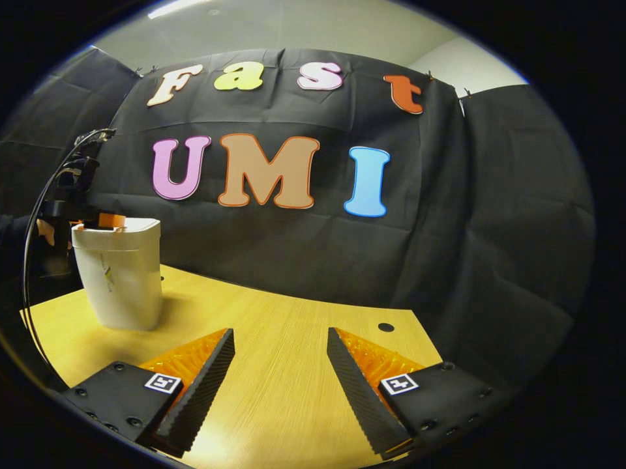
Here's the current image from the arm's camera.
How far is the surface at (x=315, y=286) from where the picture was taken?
756 millimetres.
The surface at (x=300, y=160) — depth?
700 millimetres.
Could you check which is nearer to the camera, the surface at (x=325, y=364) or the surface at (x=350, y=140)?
The surface at (x=325, y=364).
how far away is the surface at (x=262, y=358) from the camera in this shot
354 millimetres.
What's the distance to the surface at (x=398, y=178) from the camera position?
715 millimetres.
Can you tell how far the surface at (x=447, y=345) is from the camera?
665 millimetres.
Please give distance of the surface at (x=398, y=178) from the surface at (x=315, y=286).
537 millimetres.
